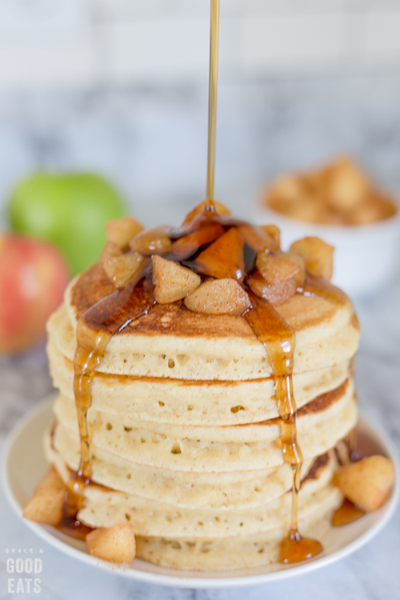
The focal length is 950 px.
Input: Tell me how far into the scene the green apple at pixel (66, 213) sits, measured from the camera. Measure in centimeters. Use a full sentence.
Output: From where the picture was taken, the green apple at pixel (66, 213) is about 61.7 centimeters away.
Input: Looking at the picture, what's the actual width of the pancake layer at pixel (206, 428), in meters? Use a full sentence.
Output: The pancake layer at pixel (206, 428) measures 0.115 meters across.
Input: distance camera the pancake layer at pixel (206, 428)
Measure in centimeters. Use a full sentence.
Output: The pancake layer at pixel (206, 428) has a depth from the camera of 35.1 centimeters.
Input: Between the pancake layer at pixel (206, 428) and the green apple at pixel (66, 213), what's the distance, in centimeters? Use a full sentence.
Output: Going straight from the pancake layer at pixel (206, 428) to the green apple at pixel (66, 213) covers 29.9 centimeters.
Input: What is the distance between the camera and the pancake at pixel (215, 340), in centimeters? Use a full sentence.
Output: The pancake at pixel (215, 340) sits 34.5 centimeters from the camera.
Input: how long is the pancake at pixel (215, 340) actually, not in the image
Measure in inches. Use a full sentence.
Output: Taking its longest dimension, the pancake at pixel (215, 340) measures about 4.4 inches.
